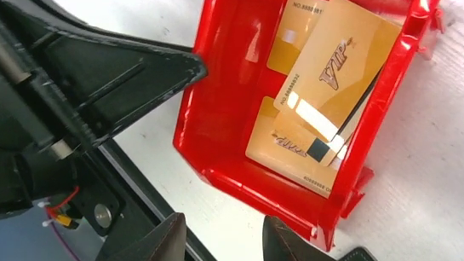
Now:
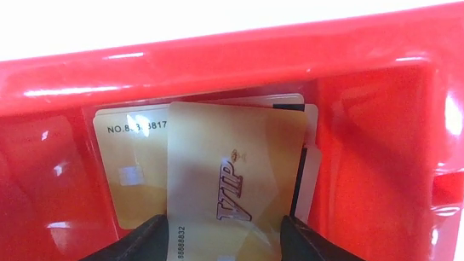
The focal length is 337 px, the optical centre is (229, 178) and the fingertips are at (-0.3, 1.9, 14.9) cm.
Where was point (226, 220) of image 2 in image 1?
[323, 83]
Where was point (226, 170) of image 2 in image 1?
[340, 49]
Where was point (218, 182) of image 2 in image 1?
[332, 54]
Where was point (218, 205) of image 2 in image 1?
[324, 70]
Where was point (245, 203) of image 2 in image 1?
[339, 76]
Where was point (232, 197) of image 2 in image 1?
[334, 68]
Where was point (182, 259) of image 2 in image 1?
[286, 97]
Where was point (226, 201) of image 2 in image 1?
[330, 70]
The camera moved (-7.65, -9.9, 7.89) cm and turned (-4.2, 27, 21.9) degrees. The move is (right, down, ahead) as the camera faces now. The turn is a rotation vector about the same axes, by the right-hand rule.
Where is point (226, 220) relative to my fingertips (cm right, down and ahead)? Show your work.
In image 1: (323, 83)
Lens distortion: small
Without the rotation = (323, 83) rotated by (4.2, -27, -21.9) degrees = (116, 57)
Shift in y = 57 - 220 = -163 px
Pixels from centre = 57 - 178 = -121 px
Depth = (focal length · move down - pixels from centre · move ahead) / shift = (337 · (-9.9) - (-121) · 7.89) / (-163) = (-3336.3 - (-954.69)) / (-163) = -2381.61 / (-163) = 14.6 cm
Right of the camera = (x - centre x) · depth / focal length = (226 - 229) · 14.6 / 337 = -0.1 cm
Down from the camera = (y - centre y) · depth / focal length = (220 - 178) · 14.6 / 337 = 1.8 cm
Offset = (right, down, depth) - fingertips = (-0.1, 1.8, 14.6) - (-0.3, 1.9, 14.9) = (0.2, -0.1, -0.3) cm
Between the fingers? yes
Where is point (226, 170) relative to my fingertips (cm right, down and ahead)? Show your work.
In image 1: (340, 49)
Lens distortion: small
Without the rotation = (340, 49) rotated by (4.2, -27, -21.9) degrees = (119, 18)
Shift in y = 18 - 170 = -152 px
Pixels from centre = 18 - 178 = -160 px
Depth = (focal length · move down - pixels from centre · move ahead) / shift = (337 · (-9.9) - (-160) · 7.89) / (-152) = (-3336.3 - (-1262.4)) / (-152) = -2073.9 / (-152) = 13.6 cm
Right of the camera = (x - centre x) · depth / focal length = (226 - 229) · 13.6 / 337 = -0.1 cm
Down from the camera = (y - centre y) · depth / focal length = (170 - 178) · 13.6 / 337 = -0.3 cm
Offset = (right, down, depth) - fingertips = (-0.1, -0.3, 13.6) - (-0.3, 1.9, 14.9) = (0.2, -2.2, -1.3) cm
Between the fingers? no
